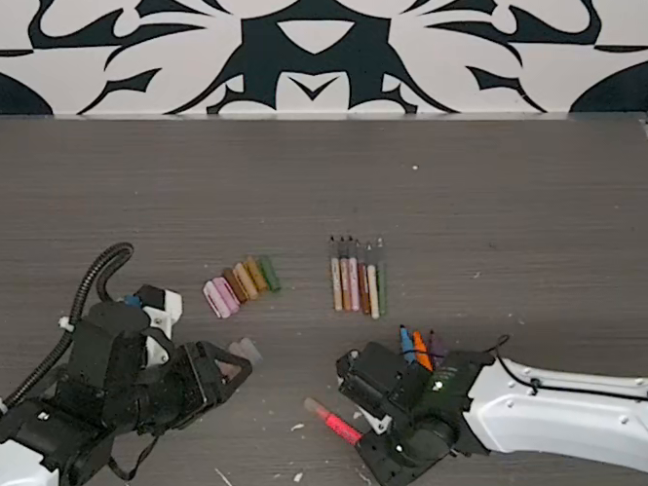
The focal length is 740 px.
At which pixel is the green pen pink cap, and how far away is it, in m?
(383, 280), 1.024 m
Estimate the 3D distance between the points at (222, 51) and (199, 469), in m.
0.630
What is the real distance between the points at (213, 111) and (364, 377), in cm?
68.3
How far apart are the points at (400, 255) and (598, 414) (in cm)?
54.8
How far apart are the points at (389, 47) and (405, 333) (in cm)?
46.5
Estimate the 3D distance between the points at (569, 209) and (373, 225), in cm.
30.4
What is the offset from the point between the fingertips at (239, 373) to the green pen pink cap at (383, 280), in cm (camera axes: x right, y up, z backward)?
18.8, 7.9, -20.2
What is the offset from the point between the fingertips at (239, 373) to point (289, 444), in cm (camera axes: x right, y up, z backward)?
5.7, -10.2, -6.8
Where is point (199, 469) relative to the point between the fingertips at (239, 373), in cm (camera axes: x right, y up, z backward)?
-5.0, -12.6, -4.9
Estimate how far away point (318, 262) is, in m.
1.044
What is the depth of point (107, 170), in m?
1.208
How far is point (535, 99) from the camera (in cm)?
126.1
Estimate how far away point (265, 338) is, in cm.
97.2
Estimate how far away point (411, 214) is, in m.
1.143
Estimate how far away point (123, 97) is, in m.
1.243
